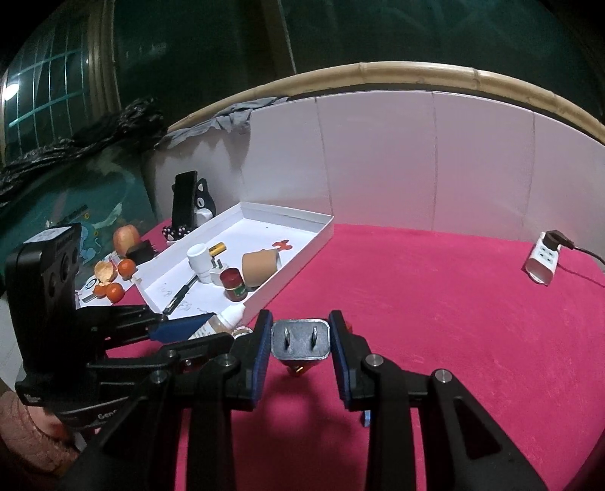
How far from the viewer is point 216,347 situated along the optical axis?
0.480 feet

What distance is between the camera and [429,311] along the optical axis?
0.243 m

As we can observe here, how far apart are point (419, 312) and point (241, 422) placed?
0.753 ft

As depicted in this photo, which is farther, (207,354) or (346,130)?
(346,130)

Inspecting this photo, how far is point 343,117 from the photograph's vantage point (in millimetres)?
334

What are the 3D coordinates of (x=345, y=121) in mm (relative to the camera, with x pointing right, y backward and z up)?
(75, -337, 223)

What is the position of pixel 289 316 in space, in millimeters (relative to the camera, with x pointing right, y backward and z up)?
(-13, -283, -76)

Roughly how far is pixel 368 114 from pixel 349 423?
410 millimetres

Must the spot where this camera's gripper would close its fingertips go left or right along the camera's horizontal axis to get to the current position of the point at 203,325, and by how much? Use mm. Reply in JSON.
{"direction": "left", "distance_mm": 73}

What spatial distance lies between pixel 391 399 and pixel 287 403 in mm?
168

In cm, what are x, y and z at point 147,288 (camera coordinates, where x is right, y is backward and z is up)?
(-29.3, -37.7, -6.4)

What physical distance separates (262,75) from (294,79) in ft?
0.465

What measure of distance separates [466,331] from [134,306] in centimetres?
33.8

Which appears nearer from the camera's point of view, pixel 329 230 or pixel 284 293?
pixel 284 293

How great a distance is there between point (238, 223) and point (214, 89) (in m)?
0.378

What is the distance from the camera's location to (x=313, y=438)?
155 millimetres

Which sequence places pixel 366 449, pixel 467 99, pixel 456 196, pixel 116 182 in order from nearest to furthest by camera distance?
pixel 366 449
pixel 467 99
pixel 456 196
pixel 116 182

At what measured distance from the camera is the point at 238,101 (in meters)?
0.406

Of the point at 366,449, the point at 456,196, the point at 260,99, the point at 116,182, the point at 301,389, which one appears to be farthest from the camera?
the point at 116,182

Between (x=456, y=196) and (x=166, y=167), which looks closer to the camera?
(x=456, y=196)

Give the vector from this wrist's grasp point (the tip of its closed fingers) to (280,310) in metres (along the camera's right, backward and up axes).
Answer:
(-0.027, -0.165, -0.034)

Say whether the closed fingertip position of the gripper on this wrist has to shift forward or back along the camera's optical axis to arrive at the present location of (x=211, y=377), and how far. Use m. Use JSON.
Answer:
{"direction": "back", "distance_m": 0.062}

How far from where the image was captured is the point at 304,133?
1.239 feet

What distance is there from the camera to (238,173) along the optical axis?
0.483 meters

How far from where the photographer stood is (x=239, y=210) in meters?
0.532

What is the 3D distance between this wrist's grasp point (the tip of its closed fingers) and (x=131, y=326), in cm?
13.3

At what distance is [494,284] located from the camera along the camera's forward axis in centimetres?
24.2
